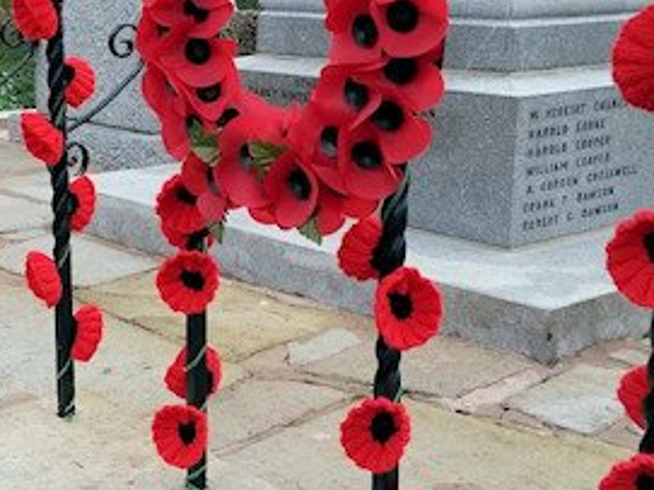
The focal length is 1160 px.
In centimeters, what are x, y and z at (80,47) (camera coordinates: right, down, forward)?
(-139, -112, 646)

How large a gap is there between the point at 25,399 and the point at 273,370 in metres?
0.72

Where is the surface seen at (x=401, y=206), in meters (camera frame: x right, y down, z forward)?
(0.10, -0.05, 1.63)

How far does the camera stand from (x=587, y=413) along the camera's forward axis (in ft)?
9.55

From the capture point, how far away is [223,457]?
259cm

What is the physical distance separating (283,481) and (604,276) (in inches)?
55.7

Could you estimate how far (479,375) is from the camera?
10.3 ft

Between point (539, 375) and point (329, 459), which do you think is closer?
point (329, 459)

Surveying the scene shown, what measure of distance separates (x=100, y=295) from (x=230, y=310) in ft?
1.51

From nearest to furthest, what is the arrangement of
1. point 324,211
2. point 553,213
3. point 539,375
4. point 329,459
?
point 324,211, point 329,459, point 539,375, point 553,213

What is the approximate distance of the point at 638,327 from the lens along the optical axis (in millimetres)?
3545

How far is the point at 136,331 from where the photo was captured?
341 cm

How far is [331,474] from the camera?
2525mm

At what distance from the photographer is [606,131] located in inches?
160

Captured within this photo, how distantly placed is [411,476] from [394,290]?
102 centimetres

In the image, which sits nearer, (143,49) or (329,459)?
(143,49)

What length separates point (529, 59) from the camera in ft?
13.1

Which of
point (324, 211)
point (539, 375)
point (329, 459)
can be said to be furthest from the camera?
point (539, 375)

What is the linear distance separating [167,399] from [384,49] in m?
1.57

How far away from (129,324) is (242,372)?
1.71 ft

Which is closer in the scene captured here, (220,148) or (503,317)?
(220,148)

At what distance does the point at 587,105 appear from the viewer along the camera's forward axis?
3940 millimetres

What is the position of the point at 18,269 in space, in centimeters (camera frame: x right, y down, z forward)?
(-112, 9, 411)
